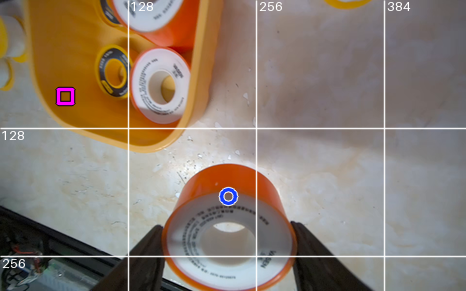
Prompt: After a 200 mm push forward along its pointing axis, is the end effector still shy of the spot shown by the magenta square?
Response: no

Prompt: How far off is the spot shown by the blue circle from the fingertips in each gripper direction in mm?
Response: left by 1 / up by 33 / back by 5

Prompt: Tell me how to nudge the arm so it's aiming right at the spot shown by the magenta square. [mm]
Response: left by 166 / up by 52

